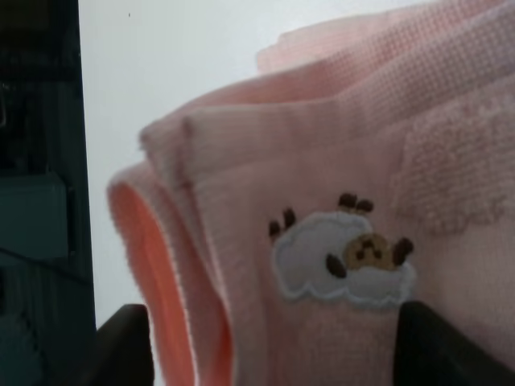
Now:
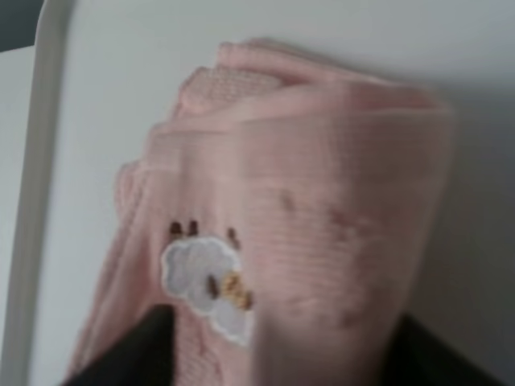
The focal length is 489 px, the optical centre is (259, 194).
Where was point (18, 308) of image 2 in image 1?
out of view
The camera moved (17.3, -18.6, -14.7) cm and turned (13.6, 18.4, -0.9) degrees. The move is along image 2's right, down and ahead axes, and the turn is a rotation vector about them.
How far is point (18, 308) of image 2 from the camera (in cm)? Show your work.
Same point in image 1: out of view, so can't triangulate
Estimated depth: about 28.6 cm
